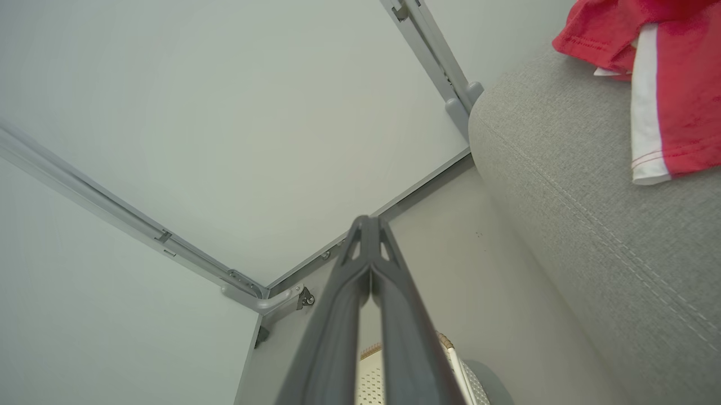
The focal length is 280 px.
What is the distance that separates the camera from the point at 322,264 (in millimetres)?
1107

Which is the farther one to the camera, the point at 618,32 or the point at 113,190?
the point at 113,190

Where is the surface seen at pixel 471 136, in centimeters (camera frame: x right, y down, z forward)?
(19.4, -11.3, 47.3)

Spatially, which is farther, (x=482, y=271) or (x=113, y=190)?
(x=113, y=190)

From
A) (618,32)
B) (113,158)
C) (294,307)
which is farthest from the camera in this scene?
(294,307)

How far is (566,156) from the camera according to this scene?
0.257 metres

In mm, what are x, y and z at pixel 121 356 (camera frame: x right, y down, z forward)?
(-561, 365, 629)

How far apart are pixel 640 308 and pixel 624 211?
0.068 m

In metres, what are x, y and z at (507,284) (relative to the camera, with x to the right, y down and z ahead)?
(0.307, 0.171, 0.564)

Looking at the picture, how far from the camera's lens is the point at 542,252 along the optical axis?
0.308m

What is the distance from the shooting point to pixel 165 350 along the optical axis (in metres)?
0.708

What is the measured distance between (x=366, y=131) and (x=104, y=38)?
0.678 metres

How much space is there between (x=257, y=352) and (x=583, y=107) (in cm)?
116.0

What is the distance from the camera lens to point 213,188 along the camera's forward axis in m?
0.868

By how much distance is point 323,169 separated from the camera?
0.849m

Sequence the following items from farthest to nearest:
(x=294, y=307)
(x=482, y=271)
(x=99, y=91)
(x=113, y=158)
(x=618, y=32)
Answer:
(x=294, y=307) > (x=113, y=158) > (x=99, y=91) > (x=482, y=271) > (x=618, y=32)

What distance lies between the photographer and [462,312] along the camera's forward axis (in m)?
0.592

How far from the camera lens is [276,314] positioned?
1057 millimetres

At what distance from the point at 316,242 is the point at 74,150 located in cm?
77.2

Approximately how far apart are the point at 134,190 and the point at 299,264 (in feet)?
1.942

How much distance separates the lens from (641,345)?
184mm

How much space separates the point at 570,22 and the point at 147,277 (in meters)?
1.034

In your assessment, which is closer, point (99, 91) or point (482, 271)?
point (482, 271)
